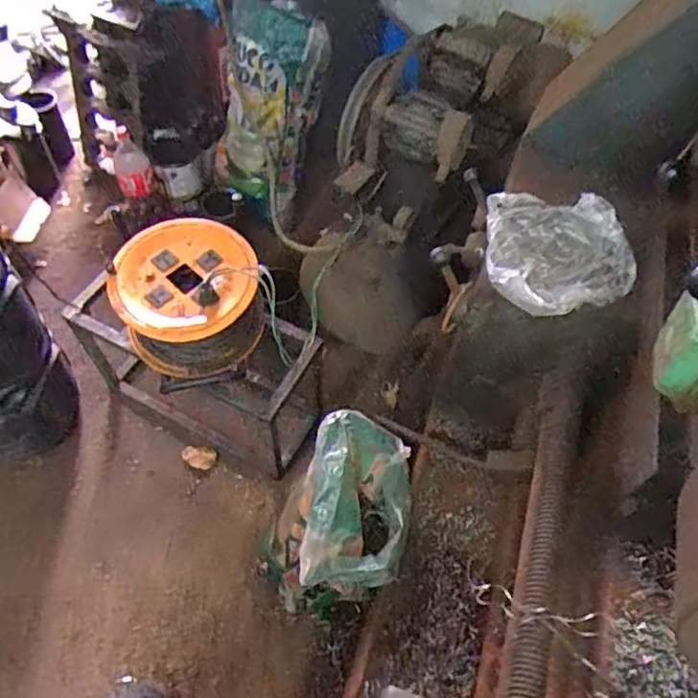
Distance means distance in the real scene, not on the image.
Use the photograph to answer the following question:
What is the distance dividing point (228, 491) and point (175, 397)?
29.0 centimetres

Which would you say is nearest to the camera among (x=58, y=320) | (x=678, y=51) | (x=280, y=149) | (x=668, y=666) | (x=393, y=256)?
(x=668, y=666)

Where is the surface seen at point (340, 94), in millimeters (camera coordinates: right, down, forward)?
(-22, -672, 1600)

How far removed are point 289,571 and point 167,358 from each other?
48.5 cm

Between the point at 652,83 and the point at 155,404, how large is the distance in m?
1.253

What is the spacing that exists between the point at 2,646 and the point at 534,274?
129.1 centimetres

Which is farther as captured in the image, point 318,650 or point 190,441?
point 190,441

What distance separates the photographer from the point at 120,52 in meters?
1.522

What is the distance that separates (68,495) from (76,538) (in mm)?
105

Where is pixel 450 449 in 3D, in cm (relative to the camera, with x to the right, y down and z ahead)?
(17.9, 17.7, 107.0)

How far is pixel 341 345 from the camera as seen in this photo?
1.549 metres

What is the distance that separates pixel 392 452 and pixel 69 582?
2.683 feet

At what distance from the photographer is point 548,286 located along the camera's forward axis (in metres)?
0.833

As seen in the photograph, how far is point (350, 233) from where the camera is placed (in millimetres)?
1304

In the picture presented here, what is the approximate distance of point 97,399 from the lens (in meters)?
1.494

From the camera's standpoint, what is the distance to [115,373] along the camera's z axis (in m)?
1.550

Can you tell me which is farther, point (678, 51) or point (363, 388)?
point (363, 388)

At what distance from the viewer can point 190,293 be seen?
3.735 feet

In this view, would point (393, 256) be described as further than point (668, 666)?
Yes

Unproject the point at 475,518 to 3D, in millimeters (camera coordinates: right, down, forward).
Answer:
(220, 295, 1056)

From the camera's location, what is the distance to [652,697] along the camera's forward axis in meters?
0.616

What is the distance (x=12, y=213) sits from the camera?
5.627 ft

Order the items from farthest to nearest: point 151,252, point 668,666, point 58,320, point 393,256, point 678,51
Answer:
point 58,320 > point 393,256 > point 151,252 > point 678,51 > point 668,666
